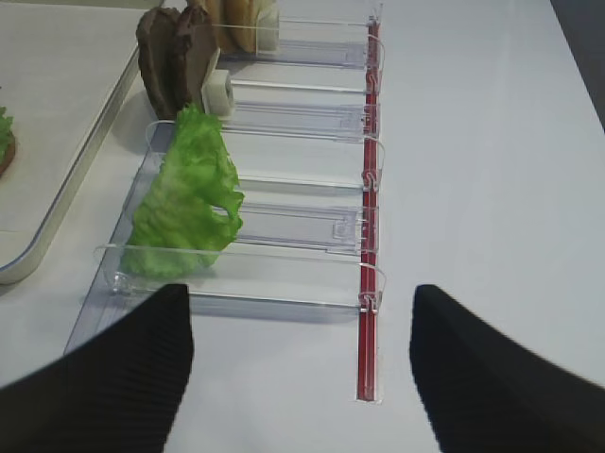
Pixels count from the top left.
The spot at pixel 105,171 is 0 mm above the work surface.
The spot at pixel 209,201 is 59 mm above the work surface.
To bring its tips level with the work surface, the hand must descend 169 mm.
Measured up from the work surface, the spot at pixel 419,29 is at 0 mm.
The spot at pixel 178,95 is 55 mm above the work surface.
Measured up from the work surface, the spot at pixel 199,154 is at 79 mm.
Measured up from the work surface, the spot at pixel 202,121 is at 91 mm.
